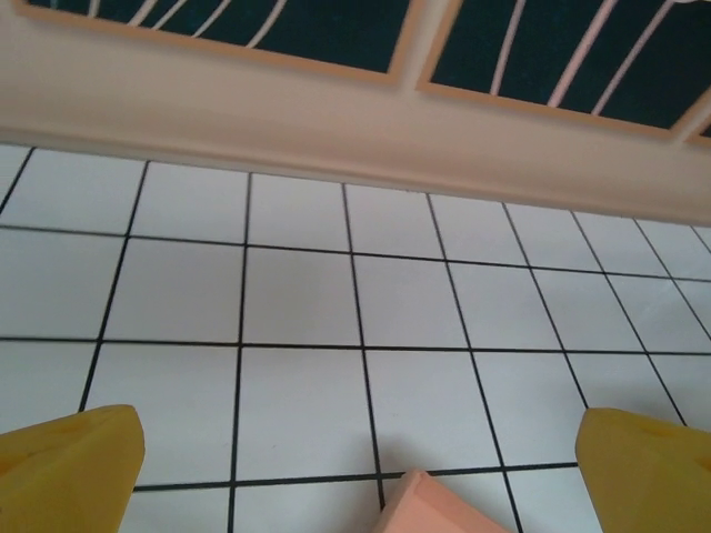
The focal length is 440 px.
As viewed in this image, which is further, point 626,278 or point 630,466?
point 626,278

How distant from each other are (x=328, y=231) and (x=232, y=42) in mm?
190

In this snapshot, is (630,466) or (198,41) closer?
(630,466)

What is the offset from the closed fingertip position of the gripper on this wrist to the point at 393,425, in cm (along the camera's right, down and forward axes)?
(2.9, 8.5, 24.0)

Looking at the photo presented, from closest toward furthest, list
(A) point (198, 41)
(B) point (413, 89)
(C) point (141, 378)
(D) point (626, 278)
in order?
(C) point (141, 378), (A) point (198, 41), (B) point (413, 89), (D) point (626, 278)

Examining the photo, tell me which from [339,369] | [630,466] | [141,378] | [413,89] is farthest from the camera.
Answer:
[413,89]

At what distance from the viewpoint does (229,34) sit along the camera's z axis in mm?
383

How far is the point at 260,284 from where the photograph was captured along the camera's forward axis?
0.379 metres

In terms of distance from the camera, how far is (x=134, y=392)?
30.2 centimetres

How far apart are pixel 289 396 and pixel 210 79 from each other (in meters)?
0.300

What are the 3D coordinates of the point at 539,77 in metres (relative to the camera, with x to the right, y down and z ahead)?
(0.188, -0.194, 0.442)

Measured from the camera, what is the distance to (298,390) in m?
0.332

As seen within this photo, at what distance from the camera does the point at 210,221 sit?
40.7 centimetres

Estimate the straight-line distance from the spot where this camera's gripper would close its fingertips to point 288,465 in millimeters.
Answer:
232

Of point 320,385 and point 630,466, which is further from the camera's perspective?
point 320,385

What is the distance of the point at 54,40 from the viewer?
0.373m

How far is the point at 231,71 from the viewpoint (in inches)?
16.08

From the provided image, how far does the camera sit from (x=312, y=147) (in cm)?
48.3

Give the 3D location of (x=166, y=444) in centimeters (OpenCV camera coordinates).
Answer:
(-12.3, 11.6, 28.7)

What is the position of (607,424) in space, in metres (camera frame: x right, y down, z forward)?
(0.049, 0.030, 0.084)

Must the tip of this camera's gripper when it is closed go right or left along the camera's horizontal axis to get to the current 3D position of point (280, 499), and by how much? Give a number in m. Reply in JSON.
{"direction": "left", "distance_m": 0.049}

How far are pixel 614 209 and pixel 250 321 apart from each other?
1.663 ft

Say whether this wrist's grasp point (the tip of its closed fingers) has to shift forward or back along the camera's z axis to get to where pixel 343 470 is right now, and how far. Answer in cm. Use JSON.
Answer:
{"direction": "forward", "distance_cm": 21.2}

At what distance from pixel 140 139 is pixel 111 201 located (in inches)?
3.63

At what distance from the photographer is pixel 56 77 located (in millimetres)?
397

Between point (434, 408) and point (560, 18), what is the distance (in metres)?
0.365

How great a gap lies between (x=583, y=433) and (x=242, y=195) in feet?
1.291
